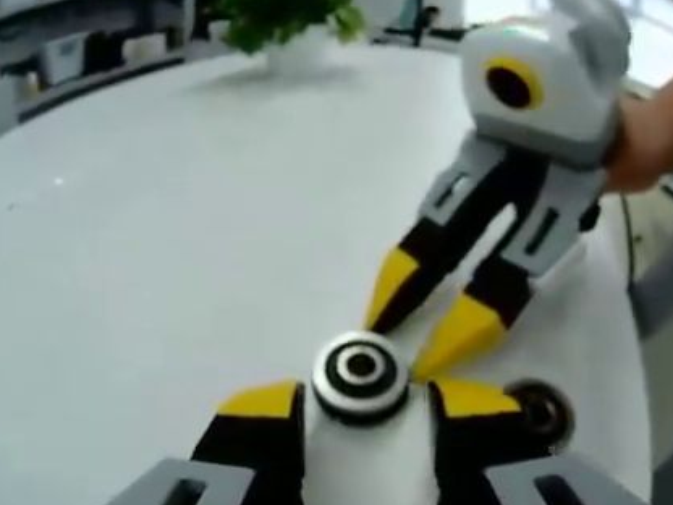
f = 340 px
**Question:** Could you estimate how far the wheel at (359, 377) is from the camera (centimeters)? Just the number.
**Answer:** 13.6

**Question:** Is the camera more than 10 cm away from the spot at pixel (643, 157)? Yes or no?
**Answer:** yes

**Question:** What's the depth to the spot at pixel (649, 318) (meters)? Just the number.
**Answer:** 0.178

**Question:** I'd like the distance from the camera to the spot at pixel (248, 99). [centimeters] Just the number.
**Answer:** 54.8

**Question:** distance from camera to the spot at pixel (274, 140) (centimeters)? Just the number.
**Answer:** 39.2

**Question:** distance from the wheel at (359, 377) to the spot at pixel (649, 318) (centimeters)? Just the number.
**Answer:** 23.1

